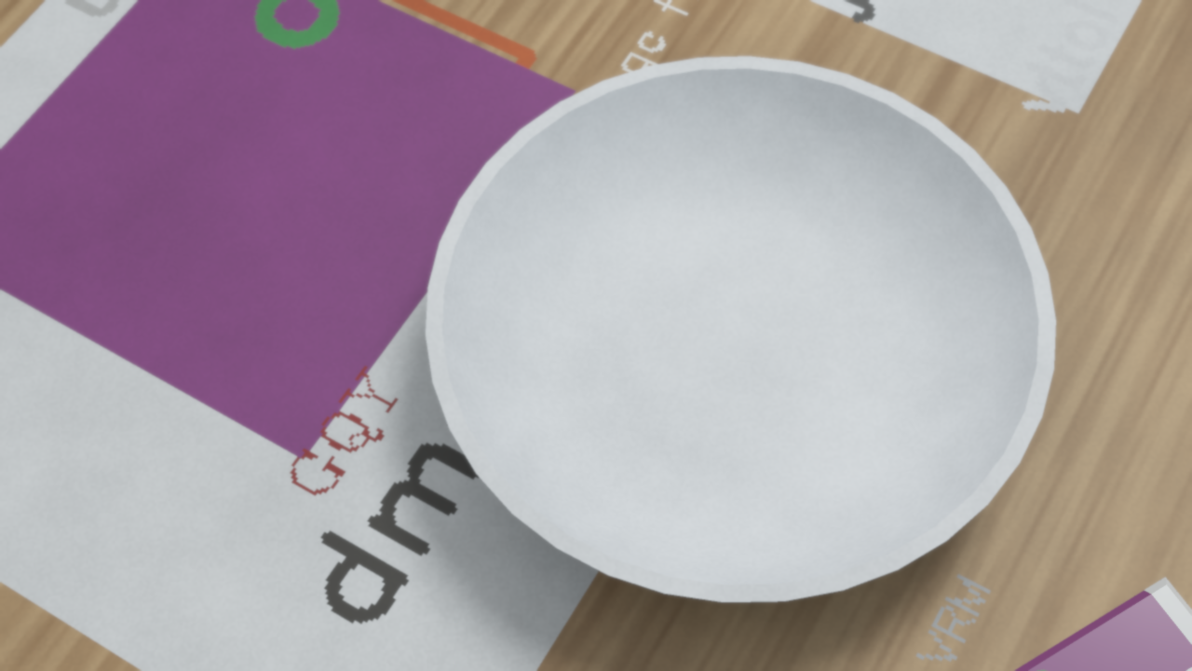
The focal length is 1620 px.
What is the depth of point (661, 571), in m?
0.270
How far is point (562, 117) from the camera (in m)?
0.314
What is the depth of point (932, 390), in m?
0.300
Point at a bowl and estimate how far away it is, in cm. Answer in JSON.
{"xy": [740, 329], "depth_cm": 31.0}
